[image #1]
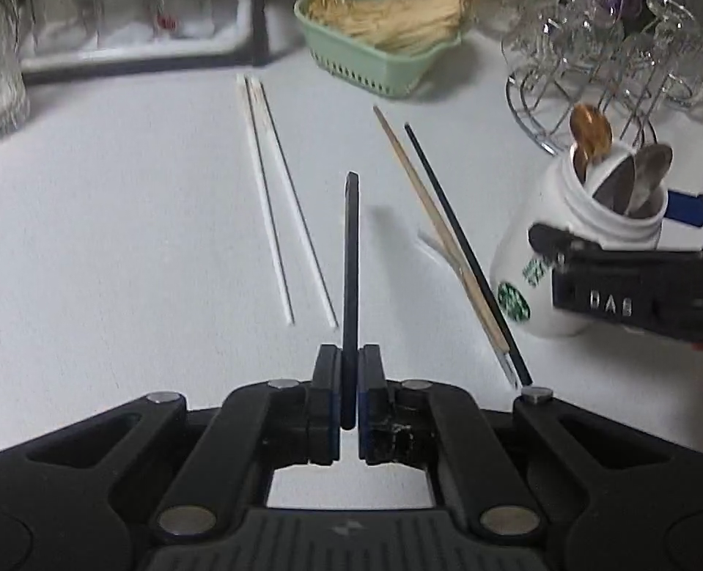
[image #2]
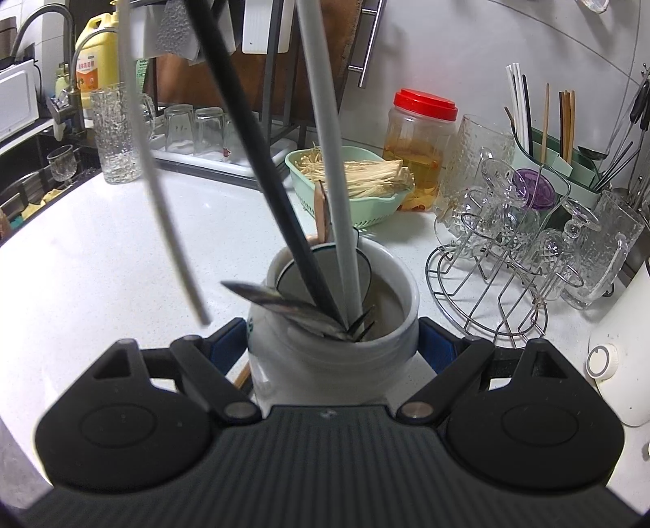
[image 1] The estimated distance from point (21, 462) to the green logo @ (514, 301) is thirty-three centimetres.
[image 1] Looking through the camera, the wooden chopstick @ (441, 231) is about forty-one centimetres away.
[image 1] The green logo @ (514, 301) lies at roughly thirty-six centimetres from the camera.
